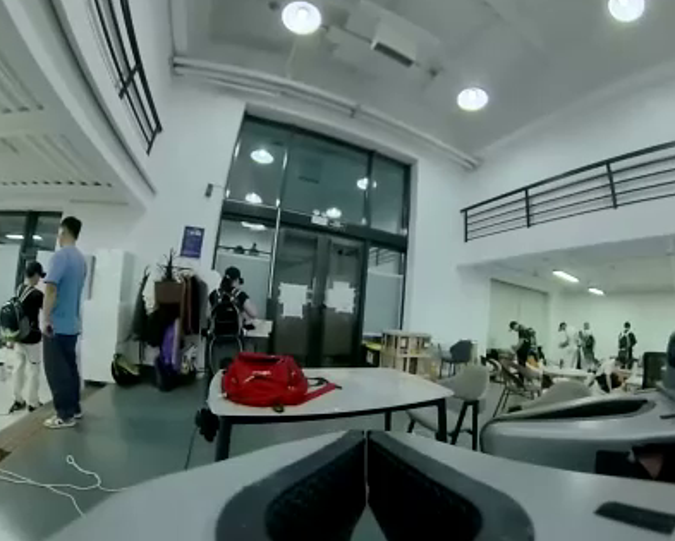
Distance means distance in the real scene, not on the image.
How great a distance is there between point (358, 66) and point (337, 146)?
1.534 m

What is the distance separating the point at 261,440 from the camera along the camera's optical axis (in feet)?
6.285

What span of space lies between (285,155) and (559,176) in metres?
4.741

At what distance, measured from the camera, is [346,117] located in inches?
185.29

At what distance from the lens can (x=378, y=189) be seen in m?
5.241

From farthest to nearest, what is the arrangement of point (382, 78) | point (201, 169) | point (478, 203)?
point (478, 203) → point (382, 78) → point (201, 169)

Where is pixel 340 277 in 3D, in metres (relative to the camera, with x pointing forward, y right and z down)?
(4.633, 0.059, 0.119)

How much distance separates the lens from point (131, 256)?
3.103 meters

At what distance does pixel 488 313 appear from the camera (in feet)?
18.025

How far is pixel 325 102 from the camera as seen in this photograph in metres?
4.308

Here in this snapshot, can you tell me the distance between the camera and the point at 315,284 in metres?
4.439

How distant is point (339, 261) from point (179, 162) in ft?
9.956

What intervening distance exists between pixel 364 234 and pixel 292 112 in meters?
2.553

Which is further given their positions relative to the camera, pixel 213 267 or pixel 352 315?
pixel 352 315

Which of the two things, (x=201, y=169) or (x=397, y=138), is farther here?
(x=397, y=138)

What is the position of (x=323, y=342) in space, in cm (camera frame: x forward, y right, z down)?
(435.8, -24.9, 123.7)

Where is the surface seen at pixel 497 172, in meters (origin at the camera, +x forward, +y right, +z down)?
(4.831, 3.302, -2.170)

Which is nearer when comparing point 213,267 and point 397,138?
point 213,267

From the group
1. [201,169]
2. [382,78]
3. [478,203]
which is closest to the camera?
[201,169]

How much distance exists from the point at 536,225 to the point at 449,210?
6.367 feet

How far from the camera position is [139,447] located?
138.8cm

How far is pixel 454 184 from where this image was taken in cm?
553.8

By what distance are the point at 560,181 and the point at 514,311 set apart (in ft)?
12.243
